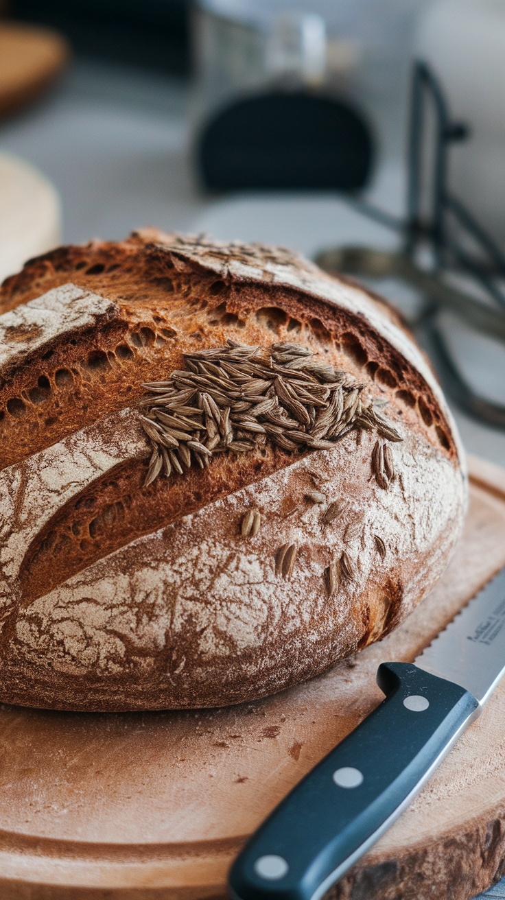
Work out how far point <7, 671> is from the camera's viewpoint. 575 mm.
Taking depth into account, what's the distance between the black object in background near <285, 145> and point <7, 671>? 587 mm.
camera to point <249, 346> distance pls 593 mm.
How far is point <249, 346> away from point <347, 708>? 171 mm.
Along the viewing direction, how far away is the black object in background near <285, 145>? 1032 mm.
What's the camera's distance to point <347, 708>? 588 mm.
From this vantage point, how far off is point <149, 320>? 597 mm.
